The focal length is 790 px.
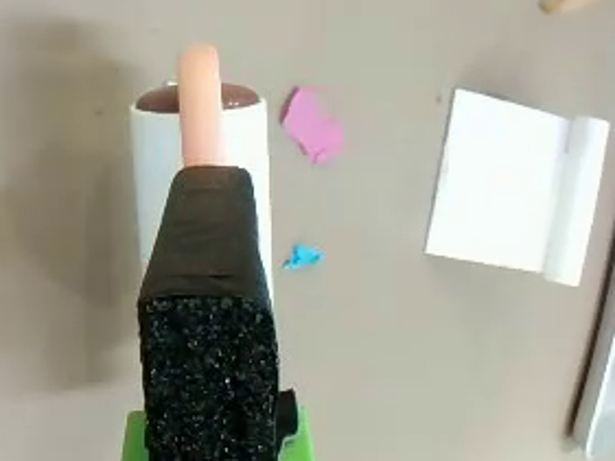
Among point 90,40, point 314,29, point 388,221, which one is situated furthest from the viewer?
point 388,221

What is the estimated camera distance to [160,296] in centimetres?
10.5

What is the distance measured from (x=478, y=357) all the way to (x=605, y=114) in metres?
0.294

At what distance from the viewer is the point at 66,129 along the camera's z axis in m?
0.269

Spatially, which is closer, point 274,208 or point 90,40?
point 90,40

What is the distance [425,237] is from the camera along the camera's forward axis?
0.483 metres

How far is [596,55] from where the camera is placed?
69.1cm

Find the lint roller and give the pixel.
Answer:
(206,134)

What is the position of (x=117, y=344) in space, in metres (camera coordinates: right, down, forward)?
(-0.075, 0.046, 0.308)

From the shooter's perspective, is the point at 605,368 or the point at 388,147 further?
the point at 605,368

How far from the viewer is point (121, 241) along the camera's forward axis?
298mm

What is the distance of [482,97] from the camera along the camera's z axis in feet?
1.584

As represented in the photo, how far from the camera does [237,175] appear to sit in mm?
161

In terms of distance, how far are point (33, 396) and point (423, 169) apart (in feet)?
0.893

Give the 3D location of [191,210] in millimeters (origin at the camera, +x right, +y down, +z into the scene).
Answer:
(-21, -3, 140)

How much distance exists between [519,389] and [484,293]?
15.9 centimetres

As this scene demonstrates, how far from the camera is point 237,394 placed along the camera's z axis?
108 mm

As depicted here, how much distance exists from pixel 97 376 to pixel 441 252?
0.822 ft
